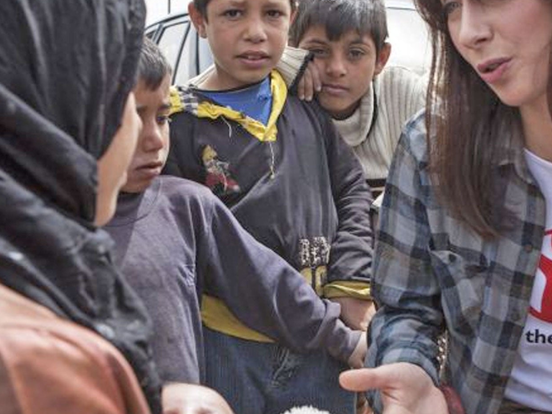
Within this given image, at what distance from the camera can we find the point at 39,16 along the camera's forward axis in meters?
1.15

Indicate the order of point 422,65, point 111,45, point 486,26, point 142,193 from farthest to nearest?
point 422,65, point 142,193, point 486,26, point 111,45

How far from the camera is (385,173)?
3.44 m

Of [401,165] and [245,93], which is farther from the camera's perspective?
[245,93]

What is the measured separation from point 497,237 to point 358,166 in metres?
1.03

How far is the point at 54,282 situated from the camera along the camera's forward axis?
3.52 feet

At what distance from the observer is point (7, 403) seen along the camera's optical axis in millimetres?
883

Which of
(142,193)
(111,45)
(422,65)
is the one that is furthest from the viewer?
(422,65)

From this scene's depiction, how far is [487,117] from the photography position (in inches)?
92.3

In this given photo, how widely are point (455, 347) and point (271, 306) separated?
59 centimetres

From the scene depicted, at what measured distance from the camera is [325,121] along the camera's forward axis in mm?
3174

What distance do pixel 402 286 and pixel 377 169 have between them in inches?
44.7

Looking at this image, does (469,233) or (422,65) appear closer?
(469,233)

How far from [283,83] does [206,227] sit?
0.76 meters

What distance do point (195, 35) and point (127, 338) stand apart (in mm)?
5626

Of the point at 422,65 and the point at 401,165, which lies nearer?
the point at 401,165

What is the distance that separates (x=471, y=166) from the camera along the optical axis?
7.44 ft

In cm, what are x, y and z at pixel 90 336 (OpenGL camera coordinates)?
(-20, -14, -100)

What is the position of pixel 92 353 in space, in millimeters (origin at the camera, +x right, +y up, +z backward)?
(-197, -156, -977)

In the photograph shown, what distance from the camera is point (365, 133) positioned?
342cm

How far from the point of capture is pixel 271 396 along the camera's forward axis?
2753 mm

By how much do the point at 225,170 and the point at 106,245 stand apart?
1.79 m

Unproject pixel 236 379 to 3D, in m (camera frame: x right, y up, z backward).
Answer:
(-0.12, -0.51, -2.71)
